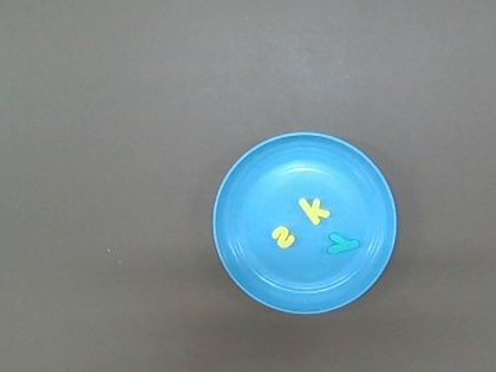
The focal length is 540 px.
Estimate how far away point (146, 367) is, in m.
0.621
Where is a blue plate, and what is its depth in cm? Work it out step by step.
Position in the image: (304, 211)
Edge pixels: (214, 223), (395, 223)
Apparent size = 395 − 214 = 181 px
True size ≈ 19.6 cm
Depth = focal length × true size / apparent size = 540 × 19.6 / 181 = 58.5 cm
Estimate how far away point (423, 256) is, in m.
0.602
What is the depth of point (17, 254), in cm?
61.5
